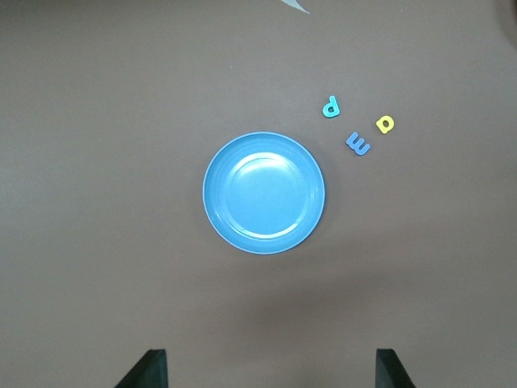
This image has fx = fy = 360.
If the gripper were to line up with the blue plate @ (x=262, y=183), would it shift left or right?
left

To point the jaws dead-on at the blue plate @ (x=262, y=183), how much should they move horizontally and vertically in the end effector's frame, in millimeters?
44 millimeters to the left / 91 millimeters up

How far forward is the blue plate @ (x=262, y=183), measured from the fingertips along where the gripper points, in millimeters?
433 millimeters

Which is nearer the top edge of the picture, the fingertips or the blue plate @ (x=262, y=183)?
the blue plate @ (x=262, y=183)

